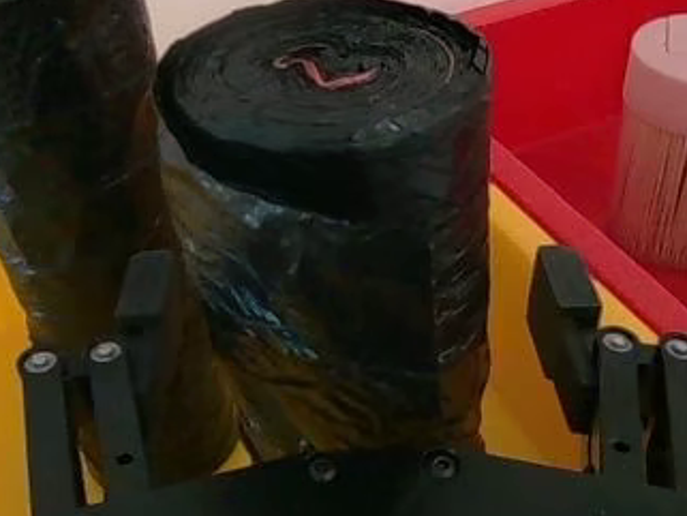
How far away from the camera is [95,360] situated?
15.0 centimetres

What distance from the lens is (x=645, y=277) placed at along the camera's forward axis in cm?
24.1

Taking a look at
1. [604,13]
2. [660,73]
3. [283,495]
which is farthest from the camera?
[604,13]

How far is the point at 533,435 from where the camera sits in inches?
10.68

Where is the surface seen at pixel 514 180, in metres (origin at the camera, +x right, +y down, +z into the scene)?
(0.056, -0.025, 0.274)

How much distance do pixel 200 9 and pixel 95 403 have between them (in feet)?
0.77

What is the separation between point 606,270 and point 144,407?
146mm

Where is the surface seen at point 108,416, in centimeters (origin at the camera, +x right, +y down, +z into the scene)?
(-3.9, 2.6, 14.2)

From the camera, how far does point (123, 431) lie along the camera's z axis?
14.0 centimetres

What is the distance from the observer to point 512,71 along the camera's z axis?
0.38 m

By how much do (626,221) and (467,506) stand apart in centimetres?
24.4

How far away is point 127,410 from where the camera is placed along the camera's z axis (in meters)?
0.14

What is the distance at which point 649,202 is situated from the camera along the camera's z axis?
0.32m

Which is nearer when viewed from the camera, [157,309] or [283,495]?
[283,495]

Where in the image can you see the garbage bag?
(332, 174)

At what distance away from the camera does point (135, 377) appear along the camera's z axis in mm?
150
